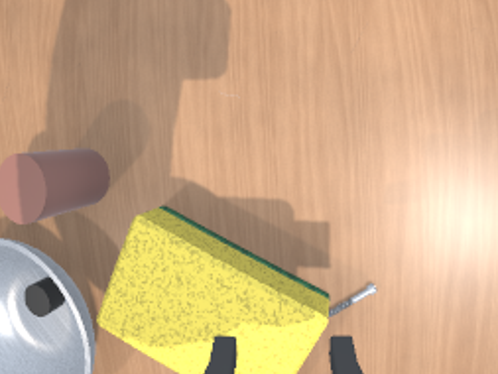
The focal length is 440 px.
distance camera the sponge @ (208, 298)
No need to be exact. It's about 7 in away.
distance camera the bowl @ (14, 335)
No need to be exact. It's about 9 in away.
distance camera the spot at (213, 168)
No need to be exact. It's about 8 in away.
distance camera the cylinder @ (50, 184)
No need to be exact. It's about 6 in away.
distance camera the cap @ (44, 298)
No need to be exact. It's about 8 in away.
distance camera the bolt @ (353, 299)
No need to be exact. It's about 7 in away.
